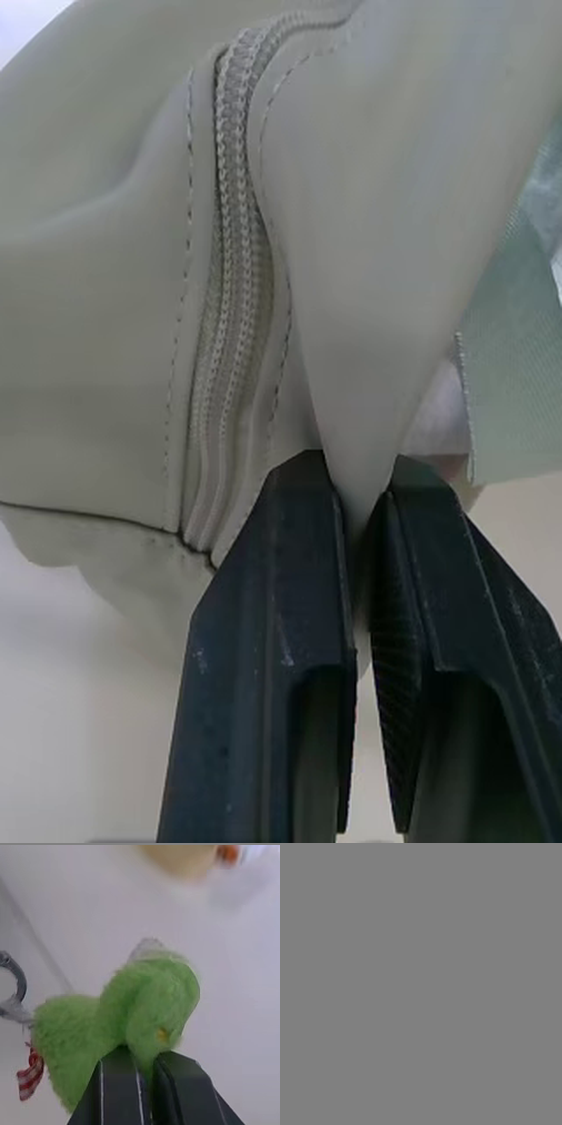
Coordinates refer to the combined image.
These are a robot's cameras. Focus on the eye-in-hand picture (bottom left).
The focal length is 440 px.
<question>Am I right that the spot at pixel (156, 885) is closer to the camera than the spot at pixel (189, 992), or not?
Options: No | Yes</question>
<answer>No</answer>
<question>How much farther off is the spot at pixel (29, 941) than the spot at pixel (97, 1088)?
Options: 111.4 cm | 23.0 cm | 50.7 cm</question>
<answer>23.0 cm</answer>
<question>Estimate depth: the green plush keychain at pixel (116, 1030).
Options: 14.4 cm | 9.9 cm</question>
<answer>9.9 cm</answer>
<question>Is the spot at pixel (179, 874) further back in the scene than the spot at pixel (118, 1004)?
Options: No | Yes</question>
<answer>Yes</answer>
<question>Along the viewing direction, how far away is the spot at pixel (121, 1037)?
Options: 6.8 cm | 14.4 cm | 21.0 cm | 9.9 cm</question>
<answer>9.9 cm</answer>
<question>Distance, the green plush keychain at pixel (116, 1030) to the spot at pixel (121, 1037)?</question>
<answer>0.2 cm</answer>
<question>Distance between the spot at pixel (156, 885) and the spot at pixel (118, 1004) please
Options: 60.4 cm | 35.2 cm | 103.5 cm</question>
<answer>35.2 cm</answer>
